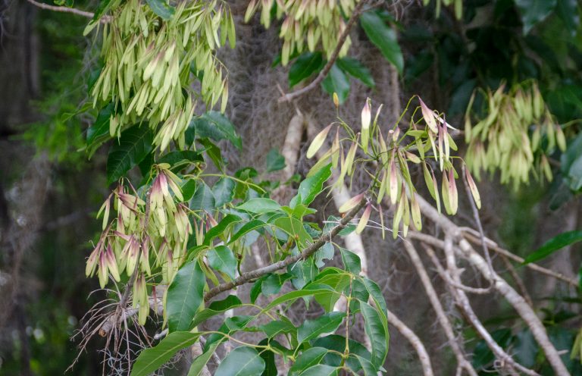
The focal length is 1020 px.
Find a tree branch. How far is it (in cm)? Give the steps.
Pixel: (287, 260)
Opposite edges: (205, 301), (364, 204)
Span in pixels = sqrt((364 - 205)^2 + (301 - 204)^2) = 186 px
Actual span ≈ 20.4 cm
Depth = focal length * actual span / span in pixels = 1020 * 20.4 / 186 = 111.9 cm
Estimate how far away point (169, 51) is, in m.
1.18
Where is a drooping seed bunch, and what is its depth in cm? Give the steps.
Pixel: (396, 164)
Opposite edges: (311, 142), (475, 185)
Span in pixels = sqrt((475 - 311)^2 + (185 - 142)^2) = 170 px
Actual span ≈ 17.0 cm
Depth = focal length * actual span / span in pixels = 1020 * 17.0 / 170 = 102.0 cm
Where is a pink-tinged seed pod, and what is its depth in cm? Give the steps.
Pixel: (473, 188)
Opposite edges: (465, 167), (480, 208)
Span in pixels = sqrt((480 - 465)^2 + (208 - 167)^2) = 44 px
Actual span ≈ 4.4 cm
Depth = focal length * actual span / span in pixels = 1020 * 4.4 / 44 = 102.0 cm
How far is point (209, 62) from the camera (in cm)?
124.5
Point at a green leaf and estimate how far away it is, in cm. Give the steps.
Pixel: (185, 296)
Opposite edges: (175, 330), (195, 260)
Span in pixels = sqrt((195 - 175)^2 + (330 - 260)^2) = 73 px
Actual span ≈ 8.0 cm
Depth = focal length * actual span / span in pixels = 1020 * 8.0 / 73 = 111.8 cm
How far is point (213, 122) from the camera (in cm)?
143.1
